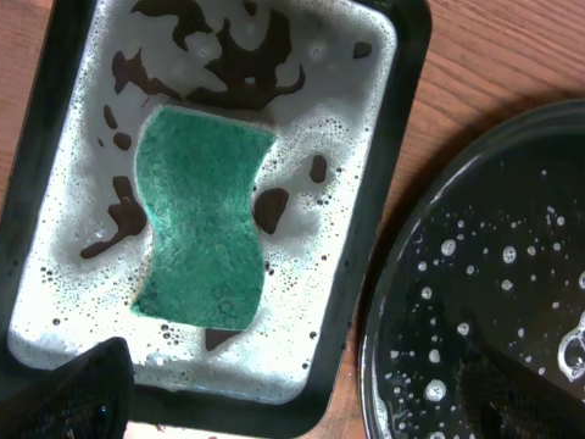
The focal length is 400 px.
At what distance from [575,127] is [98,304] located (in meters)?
0.345

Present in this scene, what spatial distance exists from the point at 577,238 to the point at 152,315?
1.017 ft

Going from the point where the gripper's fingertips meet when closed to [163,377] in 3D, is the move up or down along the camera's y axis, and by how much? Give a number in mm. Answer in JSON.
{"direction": "down", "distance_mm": 61}

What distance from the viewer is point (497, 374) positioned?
0.078m

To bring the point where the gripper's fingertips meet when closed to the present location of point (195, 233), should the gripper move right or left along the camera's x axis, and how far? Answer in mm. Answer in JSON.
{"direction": "left", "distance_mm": 53}

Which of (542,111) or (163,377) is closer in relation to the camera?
(163,377)

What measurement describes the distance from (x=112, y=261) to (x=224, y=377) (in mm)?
97

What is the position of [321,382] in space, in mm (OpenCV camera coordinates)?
(18, 102, 248)

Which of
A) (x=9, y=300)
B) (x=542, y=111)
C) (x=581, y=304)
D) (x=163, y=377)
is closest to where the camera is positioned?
(x=9, y=300)

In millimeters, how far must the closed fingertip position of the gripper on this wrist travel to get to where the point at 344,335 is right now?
157

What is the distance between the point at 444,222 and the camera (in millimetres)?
273

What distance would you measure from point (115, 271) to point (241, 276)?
73mm

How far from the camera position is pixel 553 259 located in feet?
0.975

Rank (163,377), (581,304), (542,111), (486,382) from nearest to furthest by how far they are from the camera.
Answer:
(486,382)
(163,377)
(542,111)
(581,304)

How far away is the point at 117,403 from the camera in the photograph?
0.089 meters

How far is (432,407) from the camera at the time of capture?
0.285m

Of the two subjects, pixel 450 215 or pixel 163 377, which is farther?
pixel 450 215

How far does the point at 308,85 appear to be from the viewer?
0.799ft

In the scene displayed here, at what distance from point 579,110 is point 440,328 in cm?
18.5

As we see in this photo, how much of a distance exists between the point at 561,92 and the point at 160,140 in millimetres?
292

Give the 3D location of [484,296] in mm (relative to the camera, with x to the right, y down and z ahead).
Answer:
(140, 57, 287)

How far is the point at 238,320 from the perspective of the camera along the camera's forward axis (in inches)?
8.77

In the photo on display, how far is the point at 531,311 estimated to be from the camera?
297 mm

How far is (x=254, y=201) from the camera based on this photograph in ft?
0.792

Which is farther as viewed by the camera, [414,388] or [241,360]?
[414,388]

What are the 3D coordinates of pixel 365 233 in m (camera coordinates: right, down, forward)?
(0.046, 0.009, 0.249)

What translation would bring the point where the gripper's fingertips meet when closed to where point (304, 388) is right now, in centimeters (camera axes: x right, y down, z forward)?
(0.7, 7.5, 15.8)
